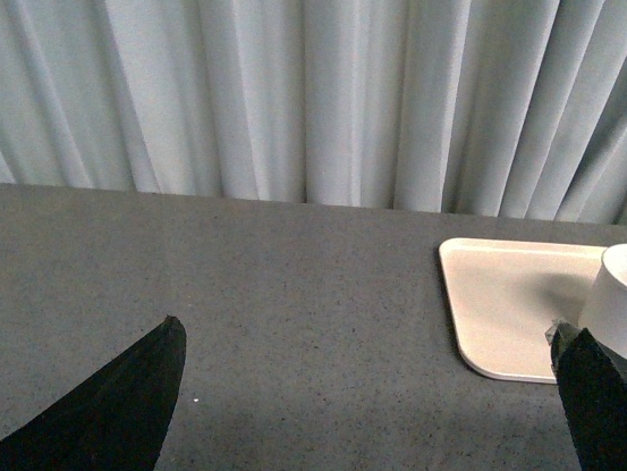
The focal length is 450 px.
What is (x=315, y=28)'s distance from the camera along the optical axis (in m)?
0.545

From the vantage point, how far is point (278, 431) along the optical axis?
1.137ft

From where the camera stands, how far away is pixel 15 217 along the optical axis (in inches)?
25.82

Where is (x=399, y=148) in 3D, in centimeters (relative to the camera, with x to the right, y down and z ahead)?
(12.4, -12.5, 64.7)

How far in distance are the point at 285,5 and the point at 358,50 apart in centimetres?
10.8

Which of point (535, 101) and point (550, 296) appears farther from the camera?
point (535, 101)

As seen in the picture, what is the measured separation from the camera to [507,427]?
350 millimetres

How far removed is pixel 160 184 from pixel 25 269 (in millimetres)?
223

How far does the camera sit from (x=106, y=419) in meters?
0.071

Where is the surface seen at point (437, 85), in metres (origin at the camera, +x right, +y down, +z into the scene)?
(0.154, -0.186, 0.559)

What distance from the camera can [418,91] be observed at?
1.886 feet

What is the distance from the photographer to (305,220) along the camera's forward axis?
654 millimetres

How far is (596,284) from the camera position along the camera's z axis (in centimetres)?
38.1

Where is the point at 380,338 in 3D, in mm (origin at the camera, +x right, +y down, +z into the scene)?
(65, 100, 437)

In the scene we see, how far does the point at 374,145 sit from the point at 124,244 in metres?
0.367

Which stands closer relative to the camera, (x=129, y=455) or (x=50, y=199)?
(x=129, y=455)

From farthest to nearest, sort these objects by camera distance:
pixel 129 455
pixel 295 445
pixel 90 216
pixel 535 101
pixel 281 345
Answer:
pixel 90 216
pixel 535 101
pixel 281 345
pixel 295 445
pixel 129 455

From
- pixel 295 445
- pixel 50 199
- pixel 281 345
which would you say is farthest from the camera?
pixel 50 199

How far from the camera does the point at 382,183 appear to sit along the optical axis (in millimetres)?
687

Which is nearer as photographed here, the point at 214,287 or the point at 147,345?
the point at 147,345

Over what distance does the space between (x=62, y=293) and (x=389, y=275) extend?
365 mm

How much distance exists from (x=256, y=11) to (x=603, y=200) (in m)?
0.547

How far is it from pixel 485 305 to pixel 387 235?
0.178m
